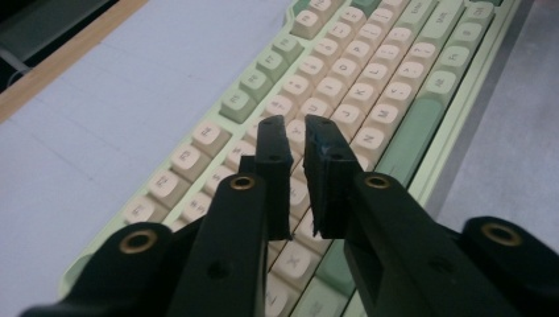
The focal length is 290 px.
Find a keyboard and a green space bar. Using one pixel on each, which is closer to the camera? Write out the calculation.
Keyboard: pixel (377, 64), depth ≈ 18.1 cm
Green space bar: pixel (401, 160), depth ≈ 14.7 cm
Depths: 14.7 < 18.1
Closer to the camera: green space bar
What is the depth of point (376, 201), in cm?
6.9
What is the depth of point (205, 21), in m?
0.305
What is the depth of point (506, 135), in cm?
17.1
